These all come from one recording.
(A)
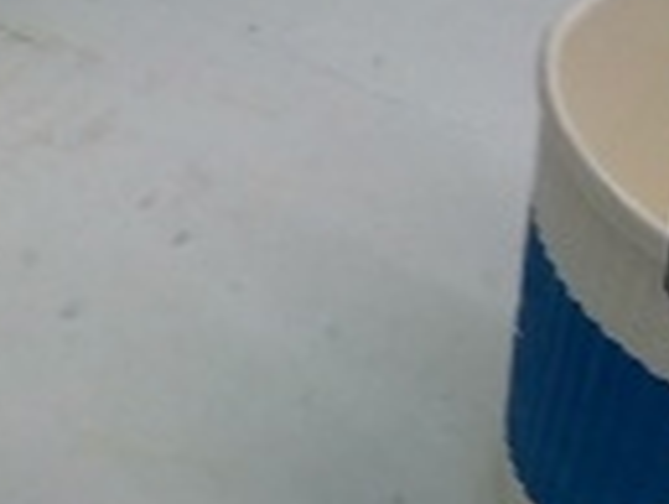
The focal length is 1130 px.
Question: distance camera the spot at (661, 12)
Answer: 182 millimetres

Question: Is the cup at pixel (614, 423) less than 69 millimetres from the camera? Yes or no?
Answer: no

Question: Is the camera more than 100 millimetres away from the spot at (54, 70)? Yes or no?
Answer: yes

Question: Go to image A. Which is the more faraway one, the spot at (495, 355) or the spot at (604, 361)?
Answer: the spot at (495, 355)

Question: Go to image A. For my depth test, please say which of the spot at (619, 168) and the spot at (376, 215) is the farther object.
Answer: the spot at (376, 215)

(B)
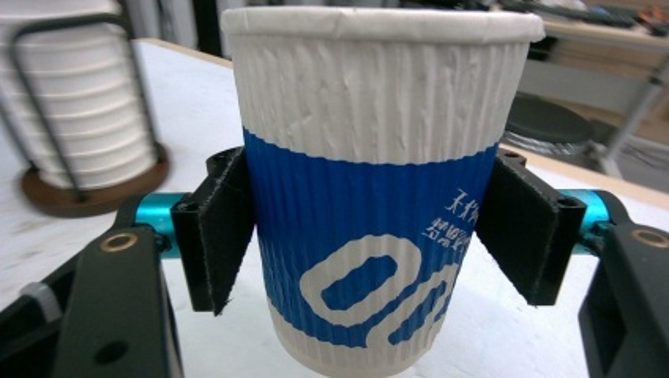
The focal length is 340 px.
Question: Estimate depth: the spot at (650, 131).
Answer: 1869 millimetres

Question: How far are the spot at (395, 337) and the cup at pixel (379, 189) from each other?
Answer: 46 millimetres

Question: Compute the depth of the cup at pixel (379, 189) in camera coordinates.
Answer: 66 millimetres

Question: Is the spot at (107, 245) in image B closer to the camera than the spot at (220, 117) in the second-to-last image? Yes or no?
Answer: yes

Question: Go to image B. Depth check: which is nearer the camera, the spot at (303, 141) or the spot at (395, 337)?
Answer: the spot at (303, 141)

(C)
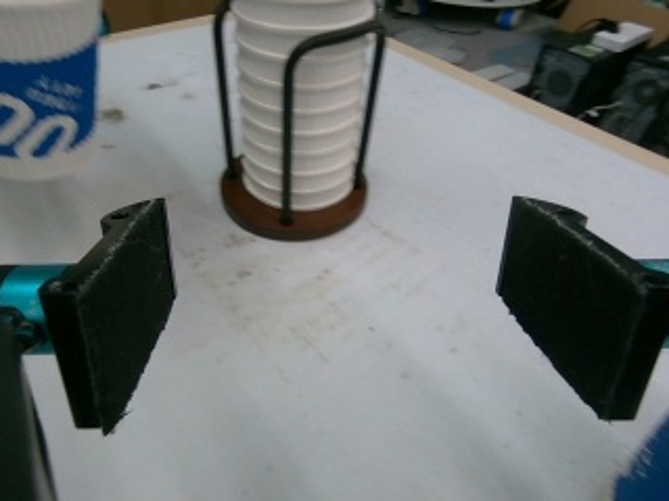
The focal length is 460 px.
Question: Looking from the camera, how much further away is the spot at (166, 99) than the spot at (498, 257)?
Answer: 127 millimetres

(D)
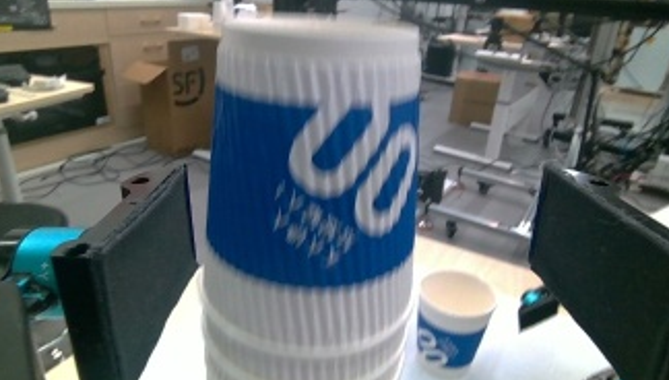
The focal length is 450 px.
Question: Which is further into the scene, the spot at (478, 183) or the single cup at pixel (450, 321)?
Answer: the spot at (478, 183)

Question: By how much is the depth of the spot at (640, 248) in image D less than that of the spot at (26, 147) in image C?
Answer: 116 millimetres

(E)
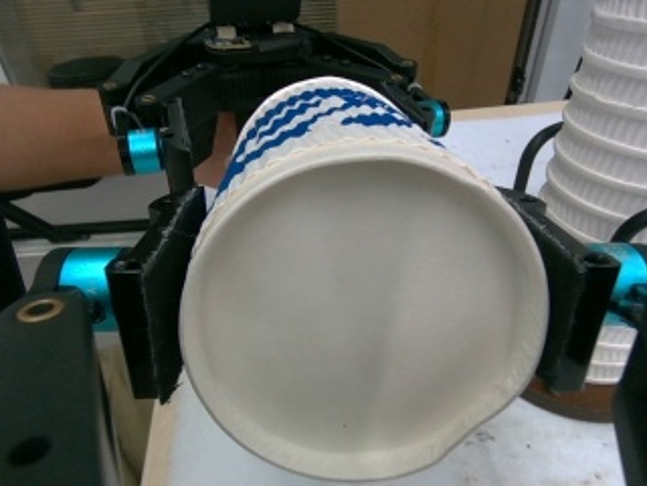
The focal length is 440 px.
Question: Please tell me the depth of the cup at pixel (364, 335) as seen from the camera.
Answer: 80 millimetres

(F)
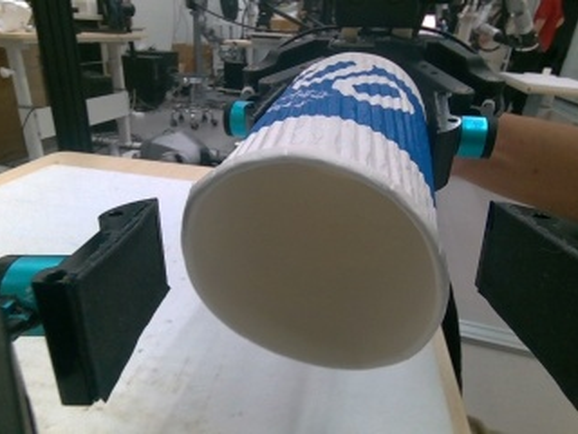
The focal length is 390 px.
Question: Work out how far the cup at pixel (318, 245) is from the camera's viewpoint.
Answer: 91 millimetres

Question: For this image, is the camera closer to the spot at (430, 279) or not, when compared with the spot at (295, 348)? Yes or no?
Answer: yes

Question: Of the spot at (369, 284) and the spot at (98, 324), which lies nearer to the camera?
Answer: the spot at (98, 324)

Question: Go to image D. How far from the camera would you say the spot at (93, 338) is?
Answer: 68 millimetres

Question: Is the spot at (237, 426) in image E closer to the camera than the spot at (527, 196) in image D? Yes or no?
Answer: yes

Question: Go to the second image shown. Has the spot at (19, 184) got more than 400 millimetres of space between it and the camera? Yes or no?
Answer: no

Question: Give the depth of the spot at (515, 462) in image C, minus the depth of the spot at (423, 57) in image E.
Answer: -1631 millimetres

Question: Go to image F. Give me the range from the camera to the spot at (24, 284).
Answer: 76 millimetres

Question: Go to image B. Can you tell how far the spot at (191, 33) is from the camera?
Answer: 1532 millimetres

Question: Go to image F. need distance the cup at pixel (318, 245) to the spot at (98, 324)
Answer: 48 millimetres

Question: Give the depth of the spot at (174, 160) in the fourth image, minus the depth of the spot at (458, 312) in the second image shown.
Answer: 2402 millimetres

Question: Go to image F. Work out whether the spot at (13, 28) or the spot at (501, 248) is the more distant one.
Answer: the spot at (13, 28)

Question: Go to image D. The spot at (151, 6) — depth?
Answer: 2691 millimetres

